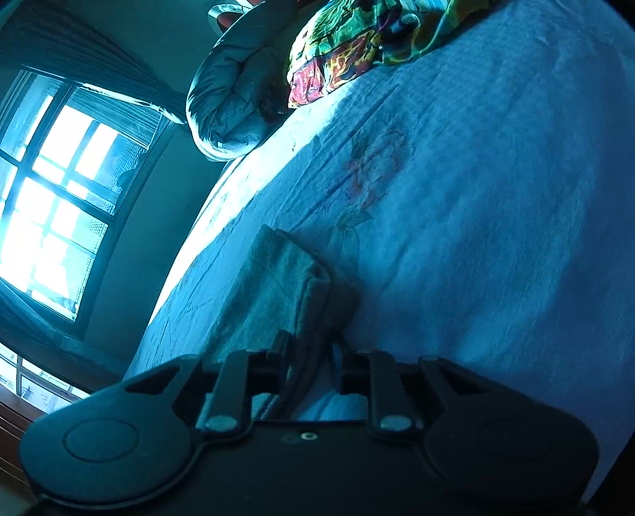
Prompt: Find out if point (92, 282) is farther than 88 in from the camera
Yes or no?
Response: no

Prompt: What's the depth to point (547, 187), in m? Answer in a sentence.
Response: The estimated depth of point (547, 187) from the camera is 0.085 m.

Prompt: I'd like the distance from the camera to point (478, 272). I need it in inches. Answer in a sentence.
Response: From the viewpoint of this photo, point (478, 272) is 4.0 in away.

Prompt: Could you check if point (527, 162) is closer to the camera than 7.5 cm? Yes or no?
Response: no

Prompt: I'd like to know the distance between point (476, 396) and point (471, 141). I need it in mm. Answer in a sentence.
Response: Point (476, 396) and point (471, 141) are 129 mm apart.

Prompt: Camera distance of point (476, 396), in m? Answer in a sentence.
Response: Relative to the camera, point (476, 396) sits at a depth of 0.061 m.

